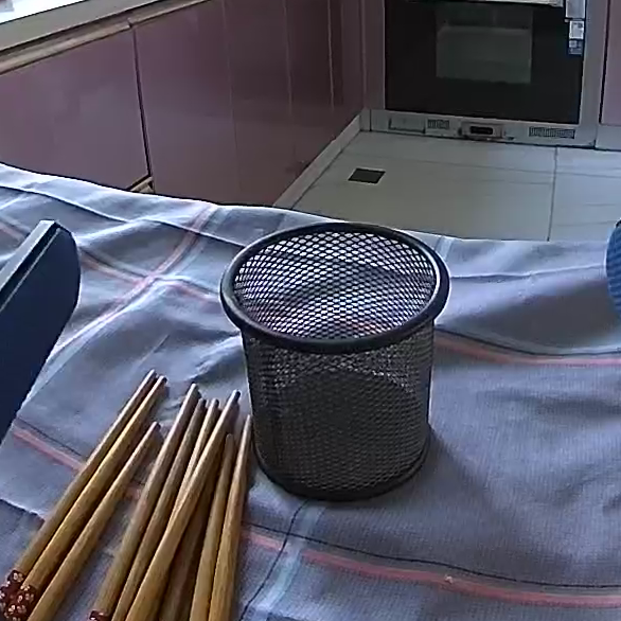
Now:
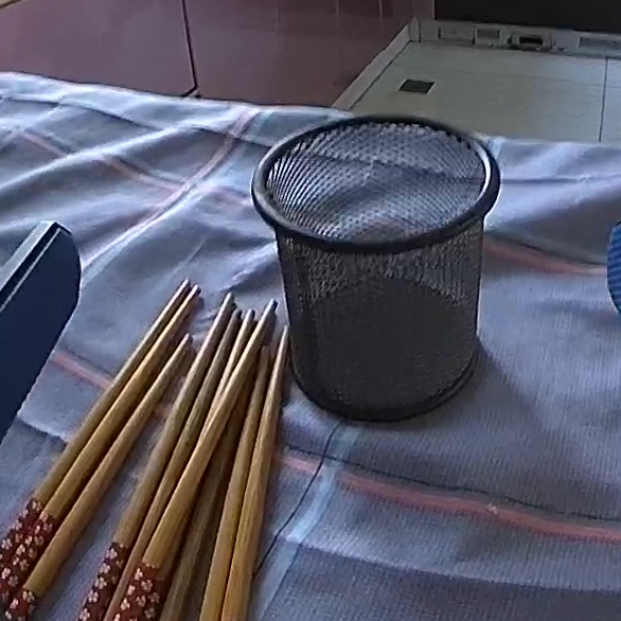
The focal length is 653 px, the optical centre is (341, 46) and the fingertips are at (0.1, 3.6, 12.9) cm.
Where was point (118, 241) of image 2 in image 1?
[85, 330]
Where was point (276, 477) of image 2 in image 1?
[244, 553]
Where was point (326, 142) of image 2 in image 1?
[288, 247]
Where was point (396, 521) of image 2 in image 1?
[359, 592]
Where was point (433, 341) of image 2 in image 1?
[388, 429]
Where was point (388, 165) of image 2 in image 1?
[345, 269]
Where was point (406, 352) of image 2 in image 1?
[363, 439]
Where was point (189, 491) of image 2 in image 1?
[163, 565]
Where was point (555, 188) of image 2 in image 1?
[504, 284]
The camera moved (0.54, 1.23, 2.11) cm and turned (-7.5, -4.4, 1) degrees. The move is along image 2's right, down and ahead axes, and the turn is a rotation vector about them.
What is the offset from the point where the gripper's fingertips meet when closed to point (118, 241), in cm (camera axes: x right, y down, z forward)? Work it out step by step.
In image 1: (85, 330)
Lens distortion: too large to triangulate
Estimated depth ≈ 34.3 cm
Right of the camera ≈ -12.6 cm
Down from the camera ≈ 11.0 cm
From the fingertips = (right, down, depth) - fingertips = (-12.6, 11.0, 34.3) - (0.1, 3.6, 12.9) = (-12.7, 7.4, 21.4) cm
Between the fingers? no
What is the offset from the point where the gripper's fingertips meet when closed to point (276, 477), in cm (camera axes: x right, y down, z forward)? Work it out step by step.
In image 1: (244, 553)
Lens distortion: too large to triangulate
Estimated depth ≈ 20.4 cm
Right of the camera ≈ -2.4 cm
Down from the camera ≈ 16.1 cm
From the fingertips = (right, down, depth) - fingertips = (-2.4, 16.1, 20.4) - (0.1, 3.6, 12.9) = (-2.5, 12.5, 7.5) cm
Between the fingers? no
